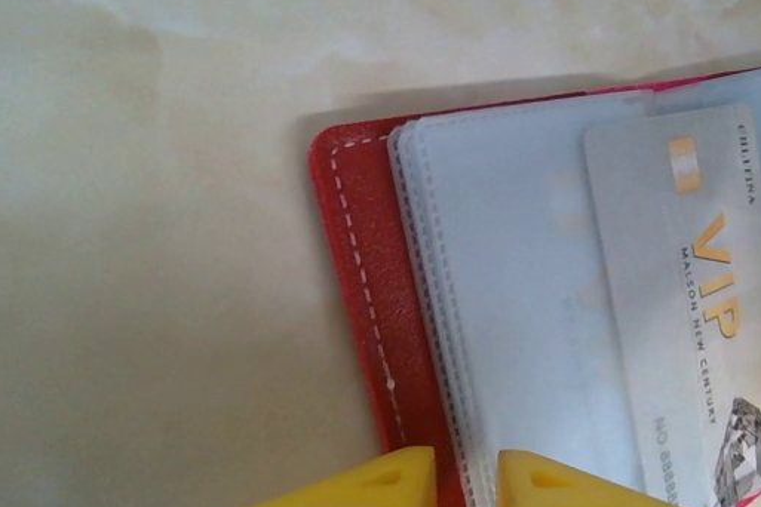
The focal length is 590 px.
Prompt: I want to know the distance between the gripper fingertips and the silver-grey VIP credit card at column 694, row 306. Answer in a sentence.
Response: Distance from the claw tips to the silver-grey VIP credit card at column 694, row 306 is estimated at 0.062 m.

